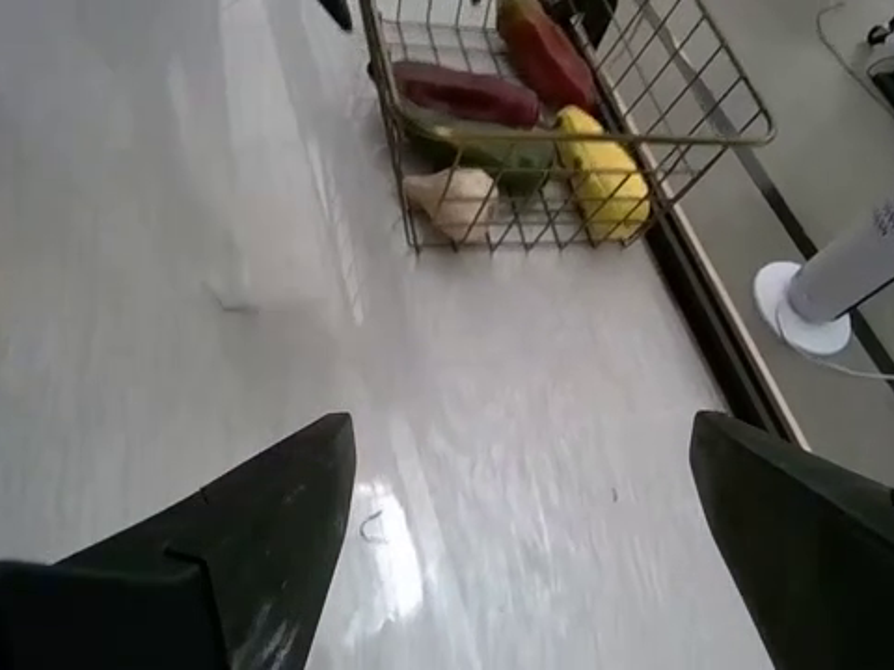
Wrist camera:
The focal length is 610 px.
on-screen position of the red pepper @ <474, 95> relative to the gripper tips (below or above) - above
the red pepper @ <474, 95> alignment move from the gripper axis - left: 0.2 inches; up: 2.6 inches
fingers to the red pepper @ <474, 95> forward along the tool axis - 14.6 inches
